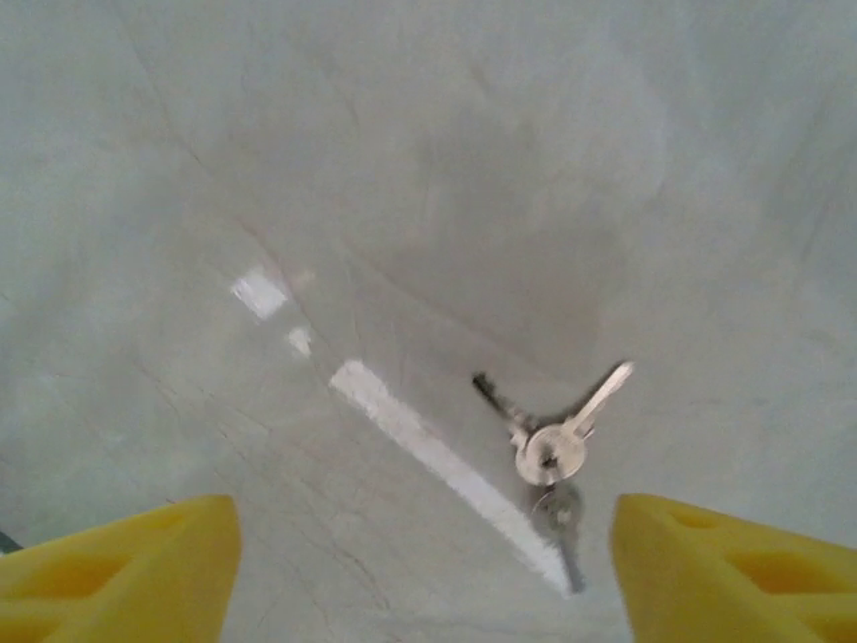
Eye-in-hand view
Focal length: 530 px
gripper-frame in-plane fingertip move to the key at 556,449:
3.8 cm to the right, 2.7 cm down
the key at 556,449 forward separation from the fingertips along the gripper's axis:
5.2 cm
